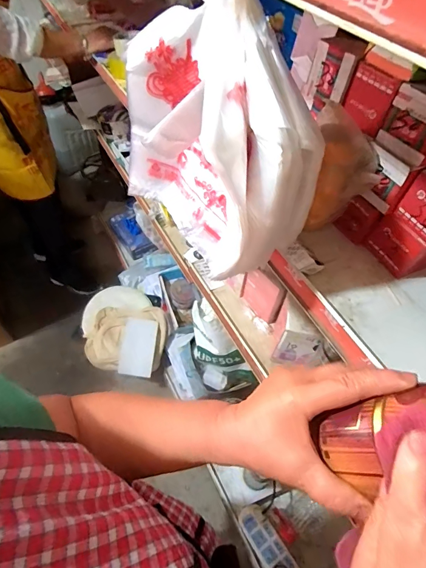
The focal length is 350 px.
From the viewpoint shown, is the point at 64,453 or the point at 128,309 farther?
the point at 128,309

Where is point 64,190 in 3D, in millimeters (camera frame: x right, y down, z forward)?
(-894, -559, 2044)

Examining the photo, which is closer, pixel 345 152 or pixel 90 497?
pixel 90 497

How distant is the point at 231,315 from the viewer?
816mm

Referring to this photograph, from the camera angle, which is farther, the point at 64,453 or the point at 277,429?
the point at 277,429

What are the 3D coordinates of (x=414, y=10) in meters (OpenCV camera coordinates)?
(0.113, -0.155, 0.203)

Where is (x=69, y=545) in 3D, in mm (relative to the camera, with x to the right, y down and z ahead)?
(-78, 141, 190)

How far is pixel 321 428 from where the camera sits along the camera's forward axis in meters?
0.26

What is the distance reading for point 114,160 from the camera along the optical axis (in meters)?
1.22

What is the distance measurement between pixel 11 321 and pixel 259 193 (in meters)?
1.73

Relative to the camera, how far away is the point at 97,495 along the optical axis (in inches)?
8.74

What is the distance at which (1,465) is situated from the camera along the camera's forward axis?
0.18 m

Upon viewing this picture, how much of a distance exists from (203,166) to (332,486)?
33.2 centimetres

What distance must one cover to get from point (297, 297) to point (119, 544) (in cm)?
36.0

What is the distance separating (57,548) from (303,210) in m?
0.36

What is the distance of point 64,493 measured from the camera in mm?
204

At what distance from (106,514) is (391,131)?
0.48 m

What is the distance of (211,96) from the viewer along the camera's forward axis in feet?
1.01

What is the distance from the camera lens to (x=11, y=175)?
1187mm

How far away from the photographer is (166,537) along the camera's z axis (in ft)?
0.79

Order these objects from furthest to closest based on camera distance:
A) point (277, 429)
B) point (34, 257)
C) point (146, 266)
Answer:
point (34, 257) > point (146, 266) > point (277, 429)

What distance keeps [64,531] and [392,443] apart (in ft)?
0.60

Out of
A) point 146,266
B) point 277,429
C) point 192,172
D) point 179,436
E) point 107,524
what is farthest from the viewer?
point 146,266
